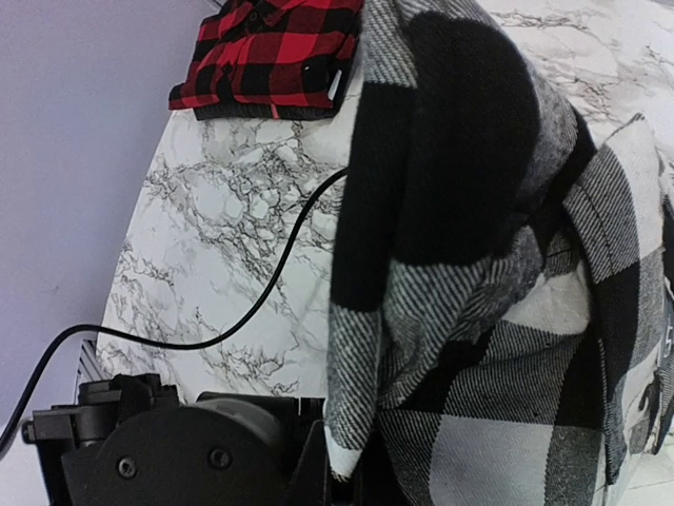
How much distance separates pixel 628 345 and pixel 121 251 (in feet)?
2.302

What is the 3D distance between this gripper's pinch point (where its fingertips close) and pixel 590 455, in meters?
0.121

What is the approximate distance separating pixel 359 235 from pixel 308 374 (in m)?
0.291

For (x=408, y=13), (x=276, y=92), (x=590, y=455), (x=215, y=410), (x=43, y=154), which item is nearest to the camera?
(x=408, y=13)

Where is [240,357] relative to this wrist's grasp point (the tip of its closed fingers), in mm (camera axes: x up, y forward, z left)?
(-64, 279, 96)

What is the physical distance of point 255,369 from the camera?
360 mm

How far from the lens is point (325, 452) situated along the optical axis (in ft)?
0.232

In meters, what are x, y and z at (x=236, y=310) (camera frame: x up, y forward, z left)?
(-0.066, 0.388, 0.101)

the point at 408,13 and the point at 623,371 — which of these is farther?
the point at 623,371

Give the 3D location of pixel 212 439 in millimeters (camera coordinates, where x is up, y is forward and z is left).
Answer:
(-47, 79, 29)

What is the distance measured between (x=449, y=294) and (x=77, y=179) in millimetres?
628

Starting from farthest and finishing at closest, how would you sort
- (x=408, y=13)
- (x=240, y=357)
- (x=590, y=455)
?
(x=240, y=357) > (x=590, y=455) > (x=408, y=13)

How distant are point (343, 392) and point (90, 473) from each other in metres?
0.078

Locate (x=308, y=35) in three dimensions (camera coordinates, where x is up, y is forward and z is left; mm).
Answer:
(220, 328, 21)

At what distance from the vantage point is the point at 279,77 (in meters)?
0.334

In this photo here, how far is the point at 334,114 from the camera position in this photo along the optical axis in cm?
36.6

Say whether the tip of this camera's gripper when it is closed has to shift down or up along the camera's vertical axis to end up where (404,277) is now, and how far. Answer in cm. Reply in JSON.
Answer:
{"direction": "up", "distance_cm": 4.7}

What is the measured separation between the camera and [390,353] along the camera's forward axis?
2.90 inches

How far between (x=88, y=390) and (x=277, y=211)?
267 mm

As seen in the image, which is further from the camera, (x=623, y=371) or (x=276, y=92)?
(x=276, y=92)

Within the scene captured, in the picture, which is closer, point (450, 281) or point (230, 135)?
point (450, 281)

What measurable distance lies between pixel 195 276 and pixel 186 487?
0.386 meters

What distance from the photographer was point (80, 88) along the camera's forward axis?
0.453 m

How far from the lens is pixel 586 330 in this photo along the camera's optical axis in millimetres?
126

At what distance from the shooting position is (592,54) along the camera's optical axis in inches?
9.23

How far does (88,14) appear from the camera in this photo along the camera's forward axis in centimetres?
41.4

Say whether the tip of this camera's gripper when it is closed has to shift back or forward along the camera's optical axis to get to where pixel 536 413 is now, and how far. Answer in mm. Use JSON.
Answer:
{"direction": "forward", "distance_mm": 25}
